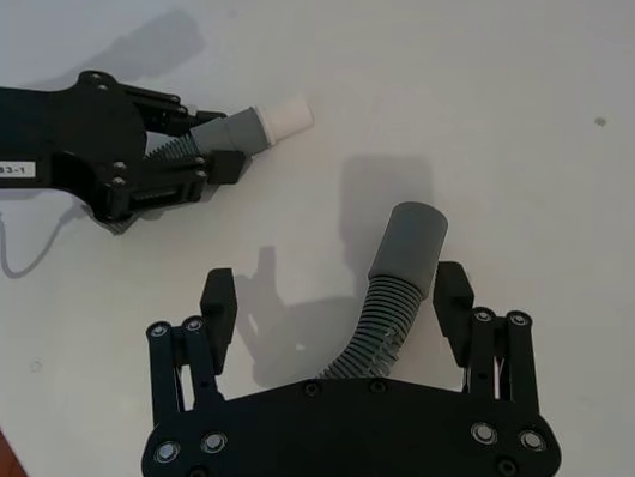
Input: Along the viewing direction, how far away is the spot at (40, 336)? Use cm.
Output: 25.2 cm.
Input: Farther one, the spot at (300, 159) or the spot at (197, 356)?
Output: The spot at (300, 159).
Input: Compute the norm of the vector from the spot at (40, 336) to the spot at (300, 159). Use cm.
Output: 17.0 cm.
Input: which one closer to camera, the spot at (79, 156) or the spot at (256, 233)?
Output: The spot at (79, 156).
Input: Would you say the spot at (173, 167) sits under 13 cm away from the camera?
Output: No.
